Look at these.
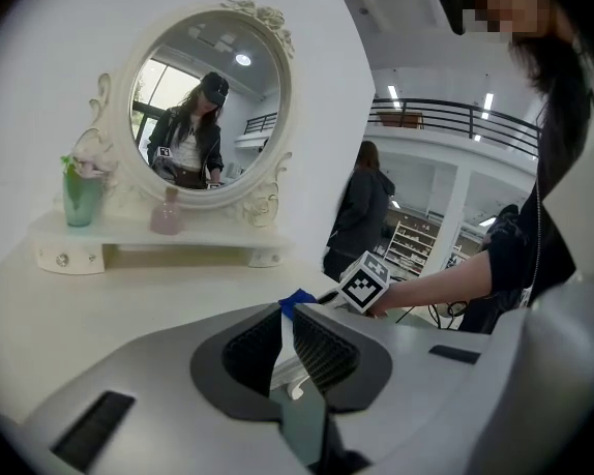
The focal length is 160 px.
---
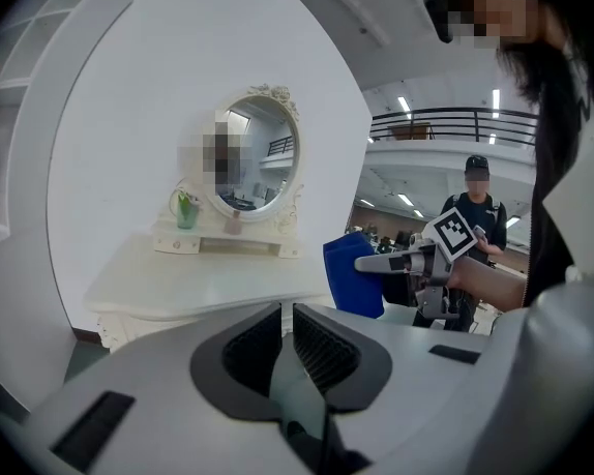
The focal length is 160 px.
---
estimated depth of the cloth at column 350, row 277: 24.0 cm.
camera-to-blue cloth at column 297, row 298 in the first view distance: 35.5 cm.
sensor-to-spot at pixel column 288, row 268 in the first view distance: 58.8 cm.
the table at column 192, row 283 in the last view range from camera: 39.9 cm.
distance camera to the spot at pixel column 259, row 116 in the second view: 62.3 cm.
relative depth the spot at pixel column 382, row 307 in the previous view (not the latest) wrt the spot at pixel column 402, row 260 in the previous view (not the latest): -516.7 cm.
